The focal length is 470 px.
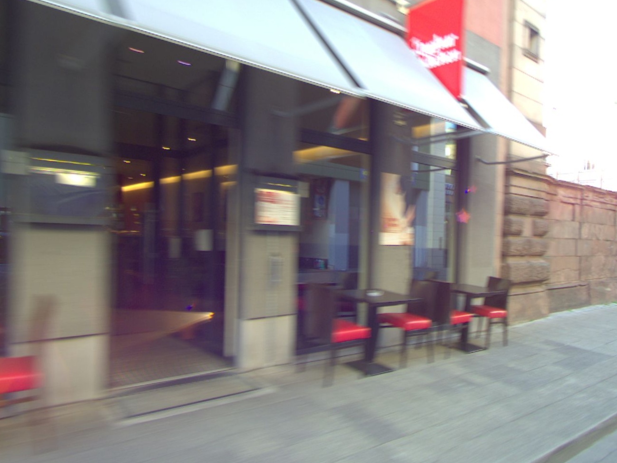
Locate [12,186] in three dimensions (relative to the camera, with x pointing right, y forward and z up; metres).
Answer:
(-2.07, 3.41, 0.30)

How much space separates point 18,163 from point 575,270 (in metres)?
9.54

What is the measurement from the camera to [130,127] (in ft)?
28.2

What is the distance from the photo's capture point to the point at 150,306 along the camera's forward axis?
6160mm

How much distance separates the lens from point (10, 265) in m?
3.41

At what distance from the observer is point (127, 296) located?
7.53m

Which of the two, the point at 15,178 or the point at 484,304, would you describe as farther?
the point at 484,304

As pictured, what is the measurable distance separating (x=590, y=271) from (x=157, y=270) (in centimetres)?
873

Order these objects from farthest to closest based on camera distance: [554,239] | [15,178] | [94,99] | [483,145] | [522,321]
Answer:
[554,239] > [522,321] > [483,145] > [94,99] > [15,178]

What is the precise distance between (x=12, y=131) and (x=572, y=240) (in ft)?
30.9

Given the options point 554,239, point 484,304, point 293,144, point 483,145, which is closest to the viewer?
point 293,144

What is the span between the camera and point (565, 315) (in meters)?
8.20

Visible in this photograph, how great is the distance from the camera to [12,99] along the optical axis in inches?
135

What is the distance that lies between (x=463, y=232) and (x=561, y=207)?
11.2 ft

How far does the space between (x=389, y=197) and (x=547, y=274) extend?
13.9 feet

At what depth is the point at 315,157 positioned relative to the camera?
10.0 meters

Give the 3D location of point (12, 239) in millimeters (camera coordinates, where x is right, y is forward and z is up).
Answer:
(-2075, 3404, -51)

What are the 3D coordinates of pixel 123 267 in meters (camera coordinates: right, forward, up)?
(-2.89, 7.53, -0.54)

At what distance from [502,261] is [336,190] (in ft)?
11.5

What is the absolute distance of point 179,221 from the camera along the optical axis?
6.34 m

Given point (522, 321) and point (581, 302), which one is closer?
point (522, 321)

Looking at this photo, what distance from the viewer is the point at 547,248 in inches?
325
